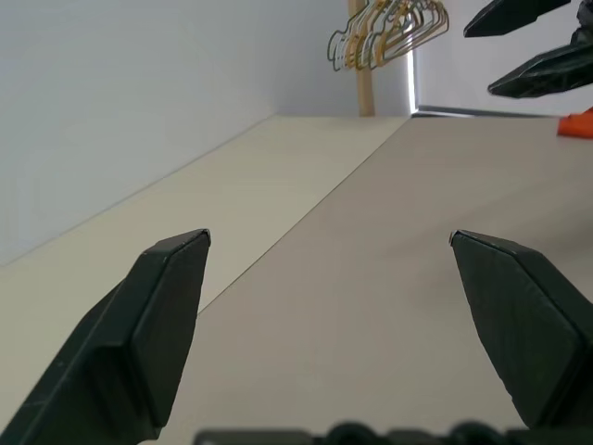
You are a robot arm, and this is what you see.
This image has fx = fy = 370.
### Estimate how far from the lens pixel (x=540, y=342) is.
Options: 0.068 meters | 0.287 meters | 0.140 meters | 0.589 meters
0.068 meters

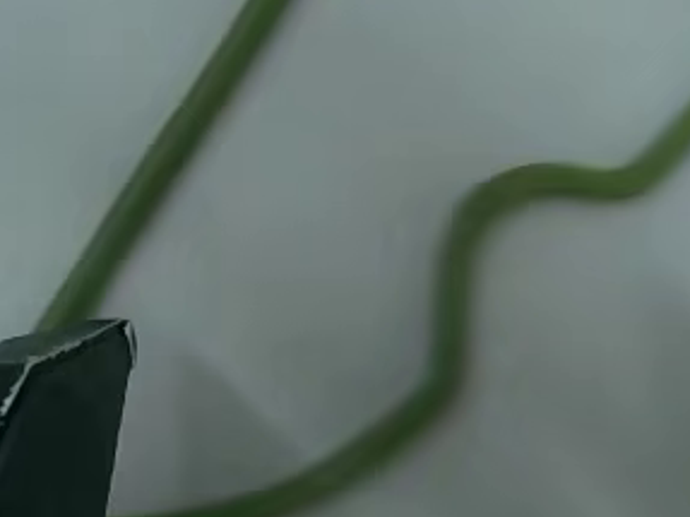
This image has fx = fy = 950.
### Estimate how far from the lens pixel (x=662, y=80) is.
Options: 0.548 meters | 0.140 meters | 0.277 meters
0.140 meters

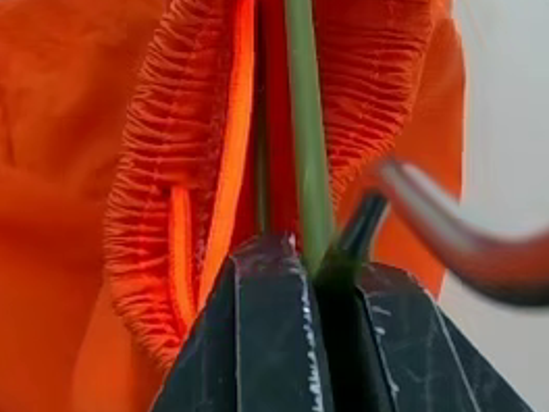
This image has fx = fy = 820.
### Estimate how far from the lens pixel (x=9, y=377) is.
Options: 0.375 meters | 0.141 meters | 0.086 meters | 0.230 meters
0.230 meters

